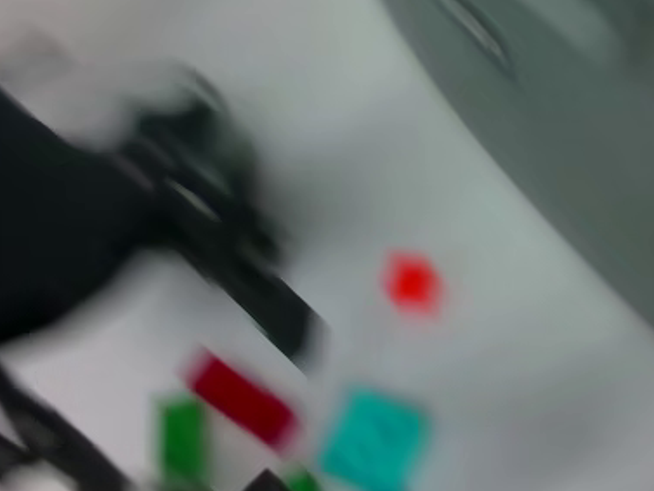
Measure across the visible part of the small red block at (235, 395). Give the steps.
Physical span ≈ 4.8 cm
Edge pixels: (194, 369), (292, 433)
Span in the image = √((292 - 194)² + (433 - 369)²) = 117 px
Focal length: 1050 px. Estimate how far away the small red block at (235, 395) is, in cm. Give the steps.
Distance = focal length · physical span / span in the image = 1050 · 4.8 / 117 = 43.1 cm
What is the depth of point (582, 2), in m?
0.256
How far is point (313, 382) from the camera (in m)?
0.409
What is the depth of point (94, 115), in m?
0.525
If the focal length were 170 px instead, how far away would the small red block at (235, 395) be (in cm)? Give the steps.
Distance = focal length · physical span / span in the image = 170 · 4.8 / 117 = 7.0 cm
